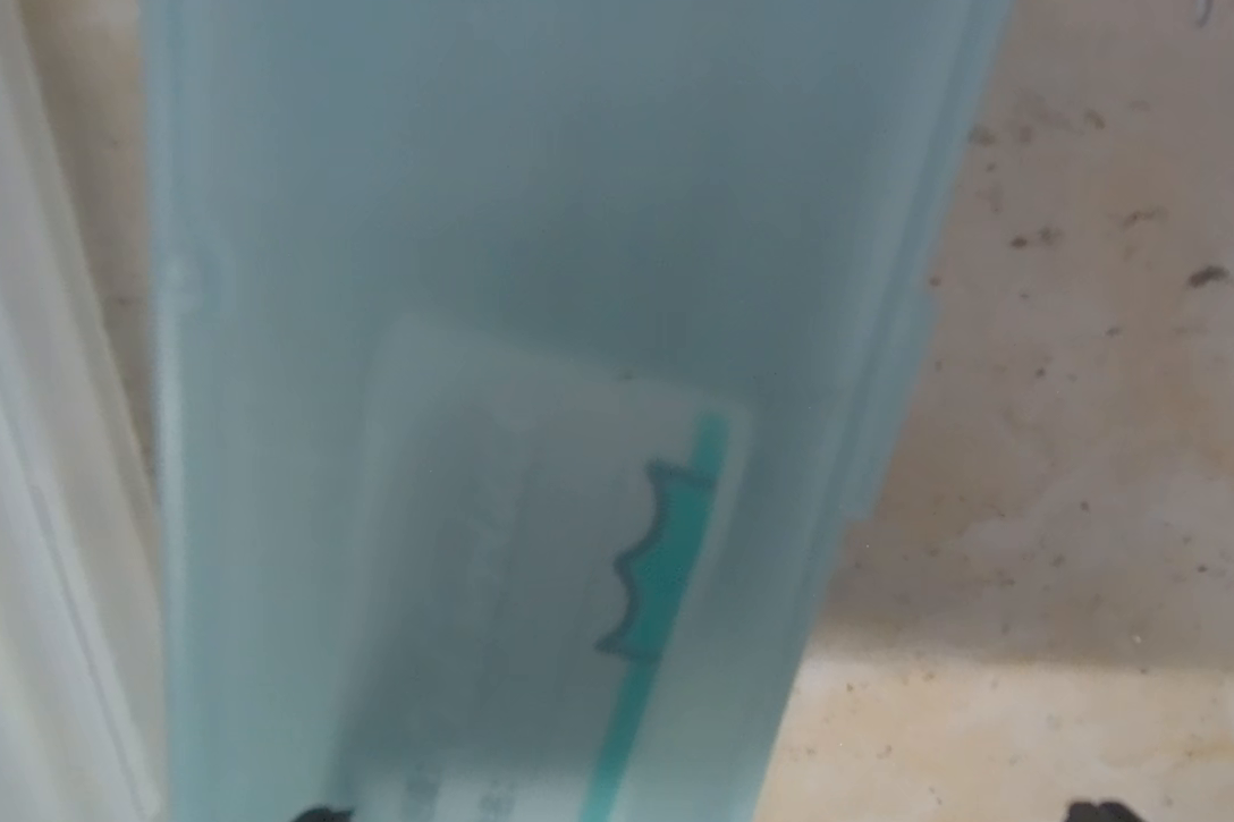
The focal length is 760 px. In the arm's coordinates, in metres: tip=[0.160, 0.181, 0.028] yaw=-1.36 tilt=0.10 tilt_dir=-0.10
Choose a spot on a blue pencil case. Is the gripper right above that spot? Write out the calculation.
Blue pencil case: pixel (522, 128)
Where the gripper would land: (717, 702)
Gap right in the image ≈ -0.023 m
Gap up in the image ≈ 0.074 m
Image right, in the arm's axes = (cos(yaw), sin(yaw)) = (cos(-1.36), sin(-1.36)) = (0.209, -0.978)
Image up, in the arm's axes = (-sin(yaw), cos(yaw)) = (0.978, 0.209)
Move = gap right × image right + gap up × image up = -0.023 × (0.209, -0.978) + 0.074 × (0.978, 0.209) = (0.068, 0.038) m
Target = tip + move = (0.160, 0.181) + (0.068, 0.038) = (0.228, 0.219) m
Distance to move = √(0.068² + 0.038²) = 0.078 m
Lined up (within 0.02 m)? 0.078 ≥ 0.02, so no
